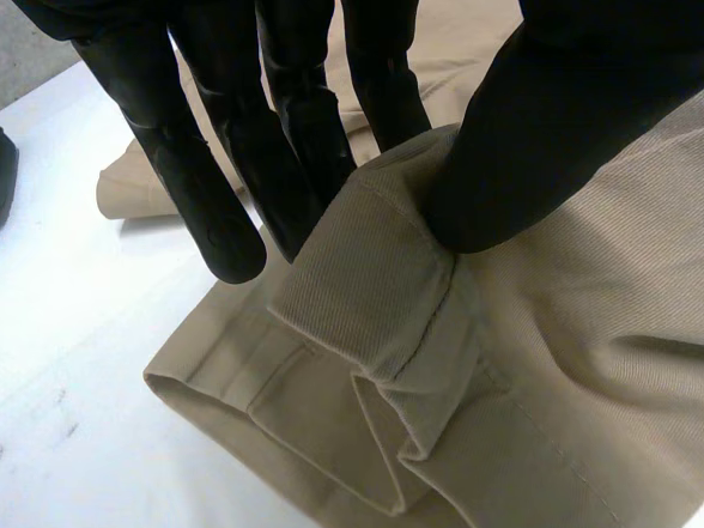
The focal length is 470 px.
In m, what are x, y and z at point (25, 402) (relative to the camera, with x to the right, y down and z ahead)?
(-0.159, 0.068, 0.229)

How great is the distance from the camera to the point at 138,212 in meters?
0.28

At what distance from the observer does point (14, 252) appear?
329 mm

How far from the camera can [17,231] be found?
34.8 centimetres

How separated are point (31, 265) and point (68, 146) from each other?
0.520ft

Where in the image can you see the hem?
(287, 413)

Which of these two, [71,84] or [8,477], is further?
[71,84]

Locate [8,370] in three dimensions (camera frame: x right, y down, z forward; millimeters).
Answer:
(-182, 57, 249)

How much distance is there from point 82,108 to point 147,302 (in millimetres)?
341

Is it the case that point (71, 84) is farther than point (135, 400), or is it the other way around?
point (71, 84)

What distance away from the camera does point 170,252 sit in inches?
10.42

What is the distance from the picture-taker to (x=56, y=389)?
227mm

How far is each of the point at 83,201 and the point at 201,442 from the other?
0.783 ft

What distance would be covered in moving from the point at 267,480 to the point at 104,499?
0.232ft

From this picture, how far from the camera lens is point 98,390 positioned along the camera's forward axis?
0.711 feet

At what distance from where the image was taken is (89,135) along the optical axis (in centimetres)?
42.0

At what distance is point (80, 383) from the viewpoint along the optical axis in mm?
224

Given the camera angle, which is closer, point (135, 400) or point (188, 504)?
point (188, 504)
